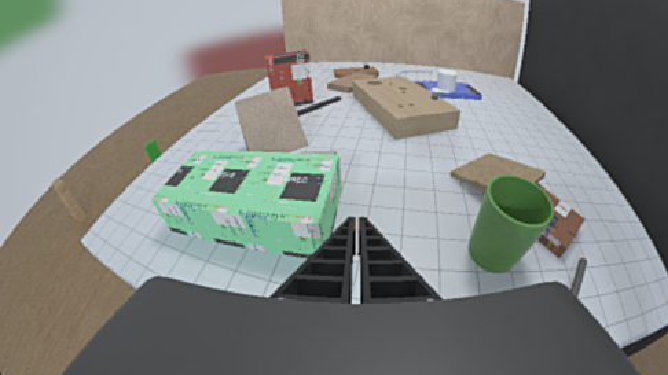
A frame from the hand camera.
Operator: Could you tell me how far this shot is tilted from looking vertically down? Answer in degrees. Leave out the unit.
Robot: 50
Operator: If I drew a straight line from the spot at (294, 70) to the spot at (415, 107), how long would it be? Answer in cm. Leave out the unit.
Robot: 22.3
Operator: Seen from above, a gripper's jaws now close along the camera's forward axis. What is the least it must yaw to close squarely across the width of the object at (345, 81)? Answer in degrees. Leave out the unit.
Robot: 50
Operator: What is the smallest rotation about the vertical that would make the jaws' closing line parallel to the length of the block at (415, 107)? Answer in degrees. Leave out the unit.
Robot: 71
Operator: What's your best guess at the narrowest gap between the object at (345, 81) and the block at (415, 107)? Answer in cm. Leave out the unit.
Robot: 1.5
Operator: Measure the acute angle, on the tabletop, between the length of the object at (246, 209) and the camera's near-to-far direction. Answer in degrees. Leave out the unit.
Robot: 76
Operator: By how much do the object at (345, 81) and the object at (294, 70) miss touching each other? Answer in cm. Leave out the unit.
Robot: 5.9
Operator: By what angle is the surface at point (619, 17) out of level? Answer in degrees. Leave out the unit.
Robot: 90
